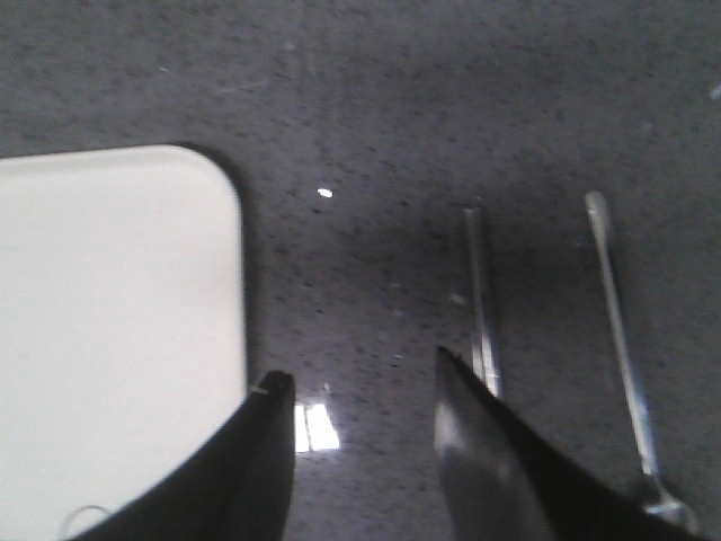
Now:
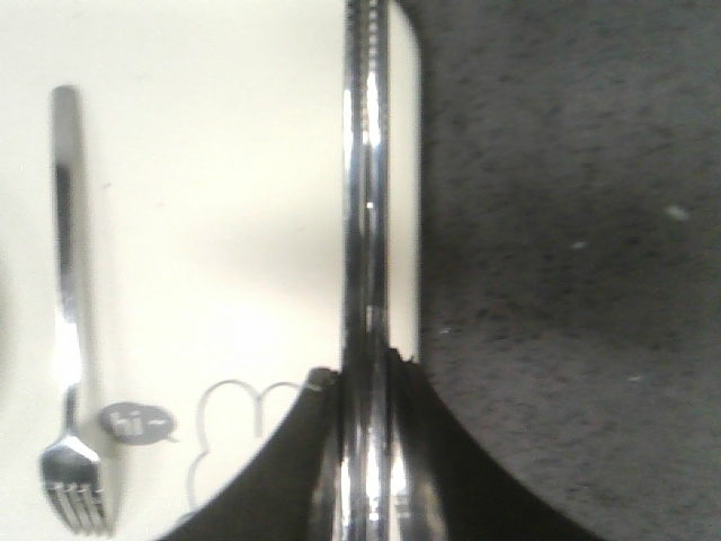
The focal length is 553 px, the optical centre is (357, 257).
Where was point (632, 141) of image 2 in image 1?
[411, 251]
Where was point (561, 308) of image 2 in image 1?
[380, 394]
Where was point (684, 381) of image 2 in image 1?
hidden
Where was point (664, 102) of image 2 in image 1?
[430, 218]
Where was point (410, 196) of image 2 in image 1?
[237, 321]
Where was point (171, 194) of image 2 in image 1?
[32, 347]
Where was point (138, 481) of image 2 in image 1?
out of view
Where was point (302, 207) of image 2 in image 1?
[149, 342]
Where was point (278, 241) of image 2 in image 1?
[132, 374]
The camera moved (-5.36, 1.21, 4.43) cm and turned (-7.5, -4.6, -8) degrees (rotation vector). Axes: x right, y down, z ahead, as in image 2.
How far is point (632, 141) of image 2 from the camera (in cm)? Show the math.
Same point in image 1: (411, 251)
Lens distortion: small
Without the rotation = (411, 251) rotated by (7.5, 4.6, 8) degrees = (462, 189)
Parallax in x = 462 - 632 = -170 px
Pixels from centre = 462 - 357 = 105 px
Depth = (focal length * move right - pixels from centre * move ahead) / parallax = (553 * (-5.36) - 105 * 4.43) / (-170) = (-2964.08 - 465.15) / (-170) = -3429.23 / (-170) = 20.2 cm
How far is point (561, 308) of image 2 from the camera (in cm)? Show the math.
Same point in image 1: (380, 394)
Lens distortion: small
Without the rotation = (380, 394) rotated by (7.5, 4.6, 8) degrees = (410, 325)
Parallax in x = 410 - 561 = -151 px
Pixels from centre = 410 - 357 = 53 px
Depth = (focal length * move right - pixels from centre * move ahead) / parallax = (553 * (-5.36) - 53 * 4.43) / (-151) = (-2964.08 - 234.79) / (-151) = -3198.87 / (-151) = 21.2 cm
